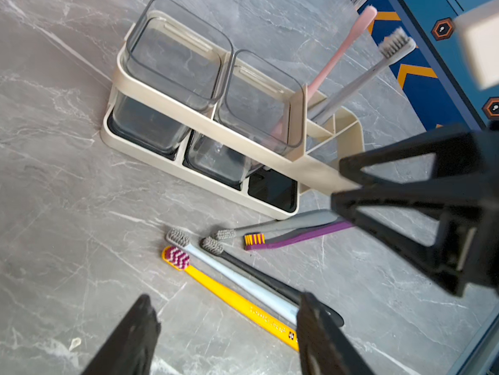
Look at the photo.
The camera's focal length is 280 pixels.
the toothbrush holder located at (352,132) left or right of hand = right
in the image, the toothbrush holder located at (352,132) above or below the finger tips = above
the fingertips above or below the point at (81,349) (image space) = above
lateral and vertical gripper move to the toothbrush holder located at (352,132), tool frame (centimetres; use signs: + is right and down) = [12.3, 2.5]
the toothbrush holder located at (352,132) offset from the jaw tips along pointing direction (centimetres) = 19.3
